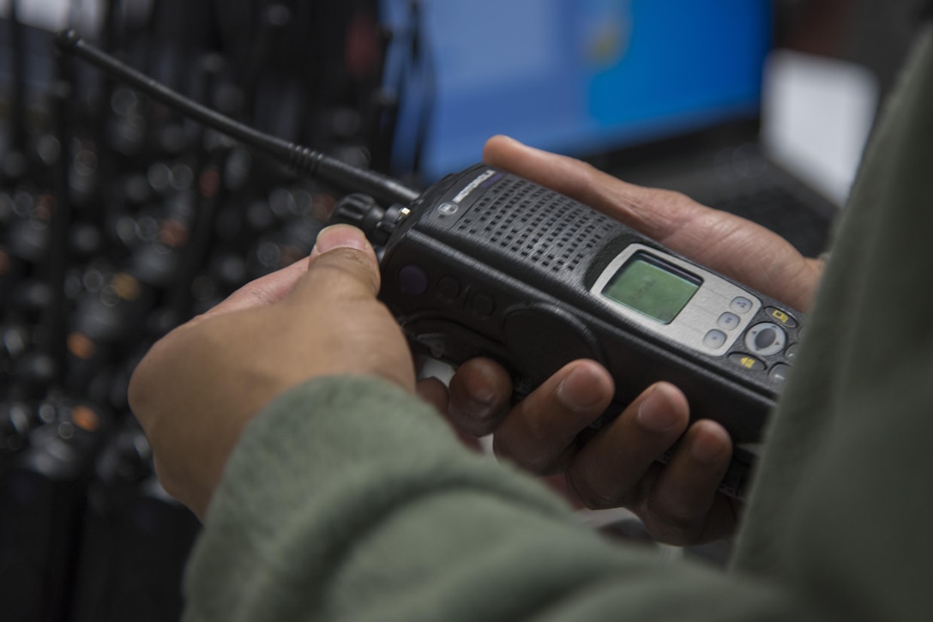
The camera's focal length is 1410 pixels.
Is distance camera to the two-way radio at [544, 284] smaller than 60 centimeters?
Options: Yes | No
Yes
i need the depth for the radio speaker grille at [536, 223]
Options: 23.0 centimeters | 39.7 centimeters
39.7 centimeters
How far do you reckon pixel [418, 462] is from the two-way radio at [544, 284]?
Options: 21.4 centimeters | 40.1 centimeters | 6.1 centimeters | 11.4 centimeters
11.4 centimeters
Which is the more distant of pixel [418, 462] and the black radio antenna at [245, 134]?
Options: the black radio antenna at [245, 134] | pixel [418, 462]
the black radio antenna at [245, 134]
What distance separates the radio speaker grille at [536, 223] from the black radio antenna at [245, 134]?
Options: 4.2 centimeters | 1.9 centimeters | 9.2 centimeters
9.2 centimeters
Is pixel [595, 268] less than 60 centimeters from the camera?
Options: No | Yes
Yes
